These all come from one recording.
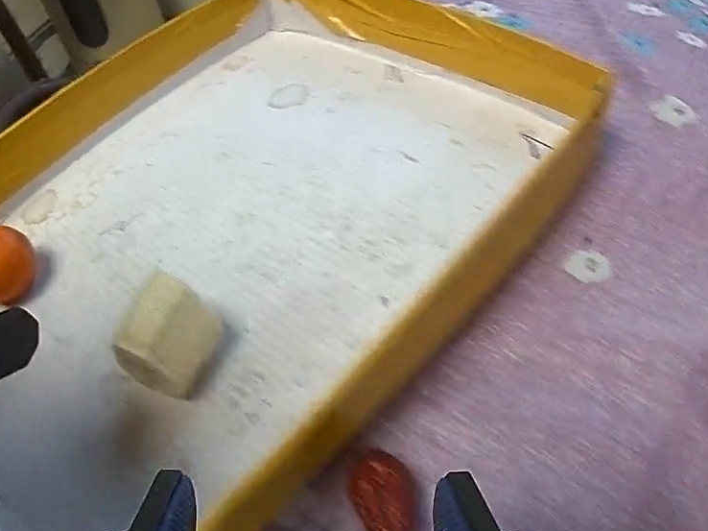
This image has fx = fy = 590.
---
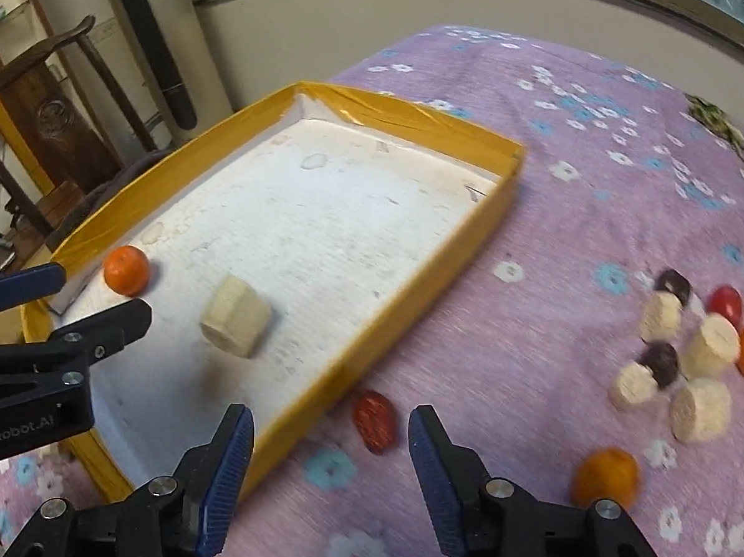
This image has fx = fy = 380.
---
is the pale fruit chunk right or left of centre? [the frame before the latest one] left
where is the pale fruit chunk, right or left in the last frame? left
